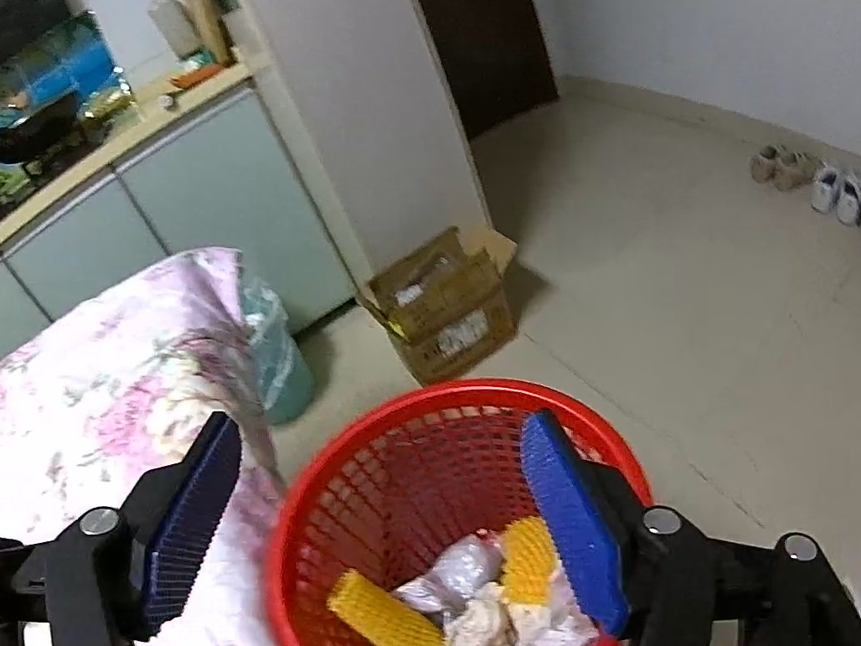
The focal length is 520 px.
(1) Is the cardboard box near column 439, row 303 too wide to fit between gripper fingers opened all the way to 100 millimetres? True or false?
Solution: true
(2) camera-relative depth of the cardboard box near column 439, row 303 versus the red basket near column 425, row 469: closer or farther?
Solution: farther
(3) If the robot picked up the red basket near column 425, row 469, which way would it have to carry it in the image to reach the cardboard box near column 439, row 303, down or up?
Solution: up
